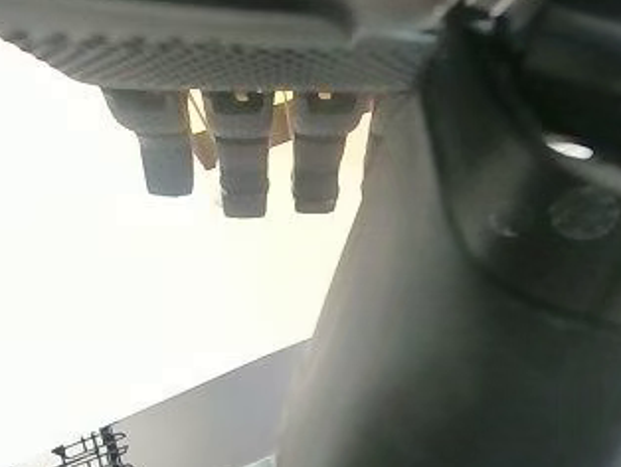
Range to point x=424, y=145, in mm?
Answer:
61
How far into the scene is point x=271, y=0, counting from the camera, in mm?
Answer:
56
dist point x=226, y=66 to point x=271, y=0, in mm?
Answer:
15
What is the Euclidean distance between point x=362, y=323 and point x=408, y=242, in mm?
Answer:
13
